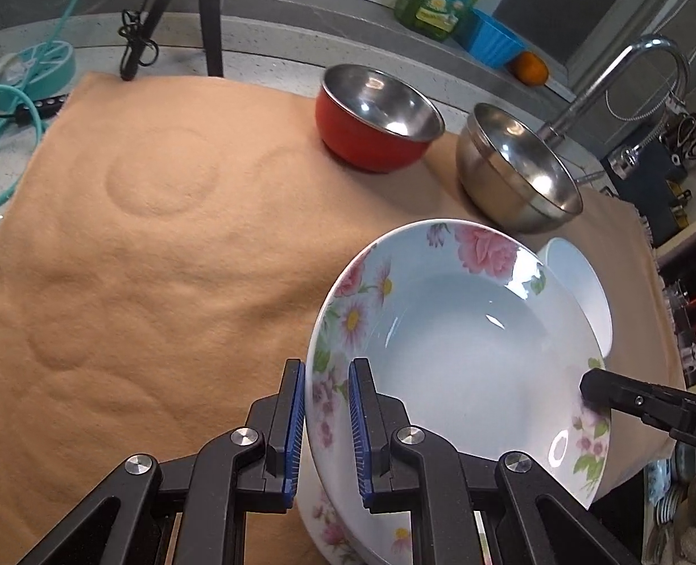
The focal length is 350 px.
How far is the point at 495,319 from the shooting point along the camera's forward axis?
18.1cm

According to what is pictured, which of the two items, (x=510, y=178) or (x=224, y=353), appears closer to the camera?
(x=224, y=353)

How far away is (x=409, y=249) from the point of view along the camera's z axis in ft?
0.520

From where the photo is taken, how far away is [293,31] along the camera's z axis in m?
0.354

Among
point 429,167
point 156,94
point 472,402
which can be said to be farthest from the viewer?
point 429,167

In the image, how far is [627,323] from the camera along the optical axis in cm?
37.7

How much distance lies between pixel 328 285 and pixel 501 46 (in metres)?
0.480

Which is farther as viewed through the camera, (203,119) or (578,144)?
(578,144)

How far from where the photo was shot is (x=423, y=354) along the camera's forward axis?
0.529 ft

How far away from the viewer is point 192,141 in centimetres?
23.2

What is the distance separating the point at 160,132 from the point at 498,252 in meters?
0.253

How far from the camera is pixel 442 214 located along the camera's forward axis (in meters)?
0.294

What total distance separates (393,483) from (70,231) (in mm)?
222

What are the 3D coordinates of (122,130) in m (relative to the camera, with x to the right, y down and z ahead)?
(-0.174, -0.119, 0.212)

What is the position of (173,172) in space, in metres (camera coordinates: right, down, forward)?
(-0.121, -0.077, 0.215)

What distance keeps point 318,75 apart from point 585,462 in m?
0.479

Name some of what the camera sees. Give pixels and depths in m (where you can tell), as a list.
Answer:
- tripod [208, 3]: 0.218 m
- red bowl [373, 121]
- tan cloth [152, 288]: 0.177 m
- larger steel bowl [516, 167]
- faucet [617, 71]

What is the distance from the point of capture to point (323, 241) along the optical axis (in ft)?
0.762
